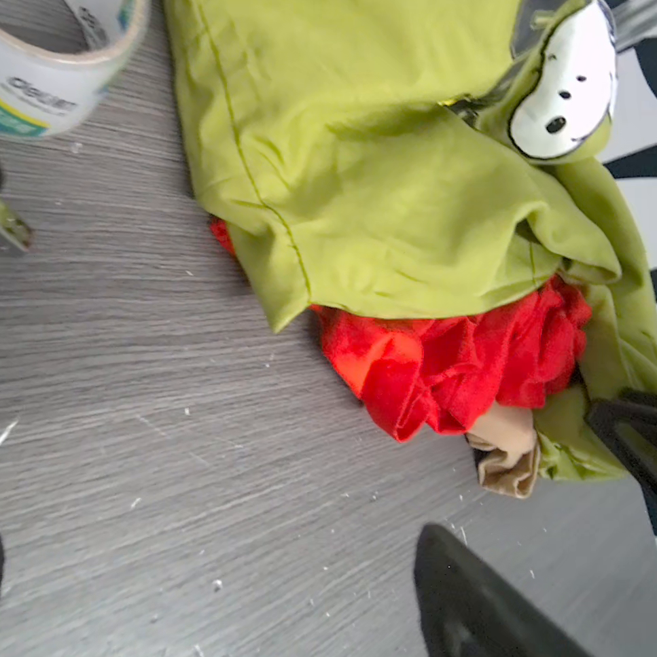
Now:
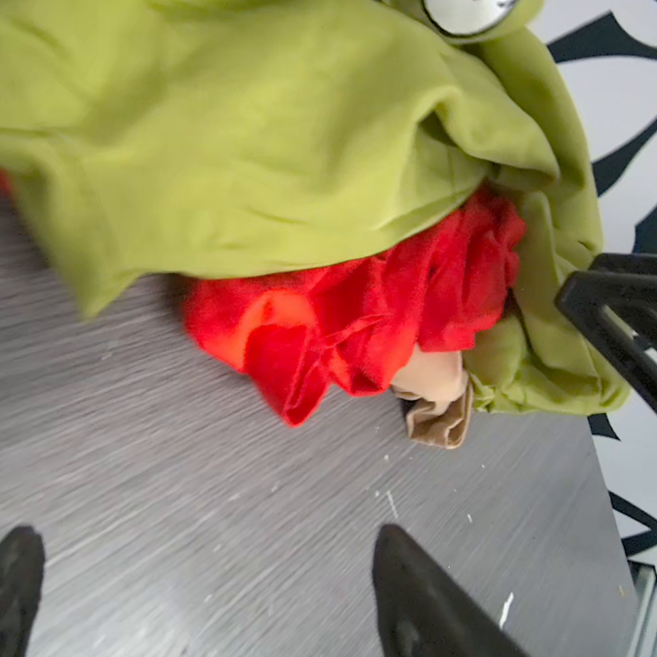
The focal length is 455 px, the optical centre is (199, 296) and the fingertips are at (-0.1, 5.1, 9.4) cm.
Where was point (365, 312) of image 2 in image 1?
[459, 360]
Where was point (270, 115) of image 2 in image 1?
[411, 208]
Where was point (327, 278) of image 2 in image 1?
[431, 329]
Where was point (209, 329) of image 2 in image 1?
[344, 355]
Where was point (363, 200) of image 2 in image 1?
[473, 274]
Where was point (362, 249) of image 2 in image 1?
[466, 309]
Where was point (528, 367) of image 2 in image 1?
[588, 431]
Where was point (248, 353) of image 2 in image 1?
[367, 380]
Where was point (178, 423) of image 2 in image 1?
[310, 426]
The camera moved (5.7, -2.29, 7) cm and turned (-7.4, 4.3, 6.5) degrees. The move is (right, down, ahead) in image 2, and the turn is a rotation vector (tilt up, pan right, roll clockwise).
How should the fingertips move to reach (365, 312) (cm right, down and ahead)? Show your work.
In image 1: (459, 360)
Lens distortion: small
With the camera's turn undone = (459, 360) rotated by (7.4, -4.3, -6.5) degrees = (416, 273)
Disparity in x = 416 − 365 = 51 px
Pixels from centre = 416 − 199 = 217 px
Depth = (focal length × move right − pixels from centre × move ahead) ÷ disparity = (455 × 5.7 − 217 × 7) ÷ 51 = (2593.5 − 1519) ÷ 51 = 1074.5 ÷ 51 = 21.1 cm
Right of the camera = (x − centre x) × depth ÷ focal length = (365 − 199) × 21.1 ÷ 455 = 7.7 cm
Down from the camera = (y − centre y) × depth ÷ focal length = (312 − 296) × 21.1 ÷ 455 = 0.7 cm
Offset = (right, down, depth) − fingertips = (7.7, 0.7, 21.1) − (-0.1, 5.1, 9.4) = (7.8, -4.4, 11.7) cm
Between the fingers? no
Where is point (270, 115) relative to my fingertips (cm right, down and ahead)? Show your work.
In image 1: (411, 208)
Lens distortion: small
With the camera's turn undone = (411, 208) rotated by (7.4, -4.3, -6.5) degrees = (363, 127)
Disparity in x = 363 − 270 = 93 px
Pixels from centre = 363 − 199 = 164 px
Depth = (focal length × move right − pixels from centre × move ahead) ÷ disparity = (455 × 5.7 − 164 × 7) ÷ 93 = (2593.5 − 1148) ÷ 93 = 1445.5 ÷ 93 = 15.5 cm
Right of the camera ≈ 2.4 cm
Down from the camera ≈ -5.7 cm
Offset = (right, down, depth) − fingertips = (2.4, -5.7, 15.5) − (-0.1, 5.1, 9.4) = (2.5, -10.8, 6.1) cm
Between the fingers? no
